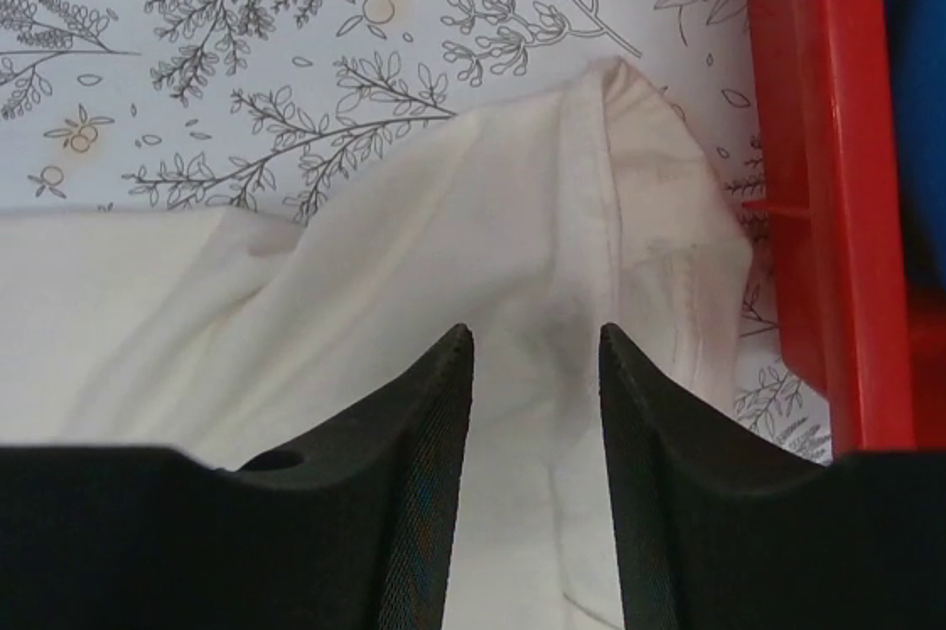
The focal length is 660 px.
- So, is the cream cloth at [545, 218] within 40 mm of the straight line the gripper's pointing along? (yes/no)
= yes
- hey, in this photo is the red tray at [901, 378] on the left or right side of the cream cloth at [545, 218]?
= right
